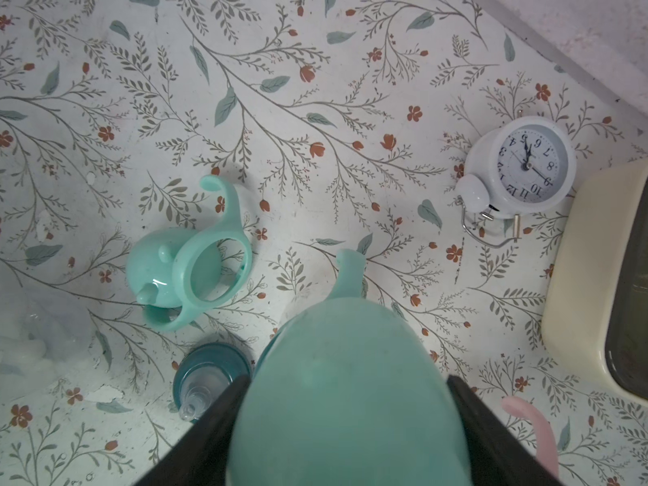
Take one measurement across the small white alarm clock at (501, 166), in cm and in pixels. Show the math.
Real size ≈ 8.3 cm
Edges: (479, 139), (540, 211)
Apparent size = √((540 − 479)² + (211 − 139)²) = 94 px
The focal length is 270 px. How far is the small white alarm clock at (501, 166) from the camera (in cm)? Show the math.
Depth = focal length × real size ÷ apparent size = 270 × 8.3 ÷ 94 = 23.8 cm
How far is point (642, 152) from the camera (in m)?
0.308
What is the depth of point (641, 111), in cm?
31.1
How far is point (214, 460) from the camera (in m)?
0.074
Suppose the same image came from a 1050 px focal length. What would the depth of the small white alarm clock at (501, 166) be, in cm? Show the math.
Depth = focal length × real size ÷ apparent size = 1050 × 8.3 ÷ 94 = 92.7 cm
